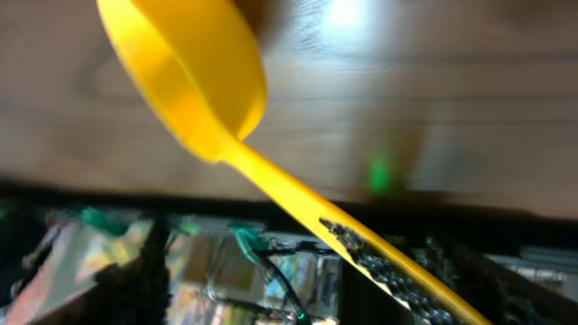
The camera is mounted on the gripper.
Q: In this image, which is closer: point column 309, row 51 or point column 405, row 149?
A: Closer: point column 309, row 51
Q: Farther one, point column 381, row 23 or point column 573, row 209?
A: That's point column 573, row 209.
Q: Does the gap between the lens and point column 339, row 50 exceed 6 centimeters? True or false?
A: true
Q: How far is point column 405, row 149 away from point column 309, row 51?
A: Close to 8.4 centimeters.
Q: Give me the depth of point column 123, row 194.
A: That's 34.5 centimeters.
